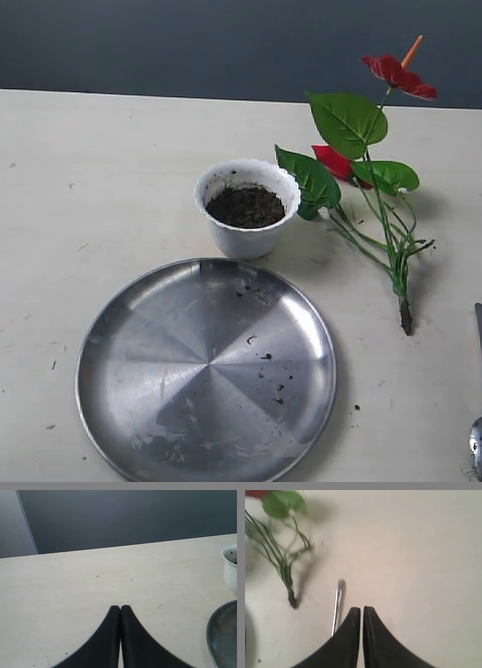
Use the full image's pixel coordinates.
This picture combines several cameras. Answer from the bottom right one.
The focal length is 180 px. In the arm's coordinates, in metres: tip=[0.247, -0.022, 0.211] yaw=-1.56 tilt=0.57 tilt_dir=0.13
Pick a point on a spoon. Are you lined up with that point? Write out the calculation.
Spoon: at (337, 606)
Going straight down, the gripper lands at: (369, 614)
Error right in the picture ≈ -0.060 m
Error up in the picture ≈ 0.013 m
Picture right, in the arm's axes = (cos(yaw), sin(yaw)) = (cos(-1.56), sin(-1.56)) = (0.011, -1.000)
Picture up, in the arm's axes = (-sin(yaw), cos(yaw)) = (1.000, 0.011)
Move = error right · picture right + error up · picture up = -0.060 · (0.011, -1.000) + 0.013 · (1.000, 0.011) = (0.012, 0.060) m
New position = tip + move = (0.247, -0.022) + (0.012, 0.060) = (0.259, 0.038) m
Distance to move = √(0.012² + 0.060²) = 0.061 m
Lined up (within 0.02 m)? 0.061 ≥ 0.02, so no
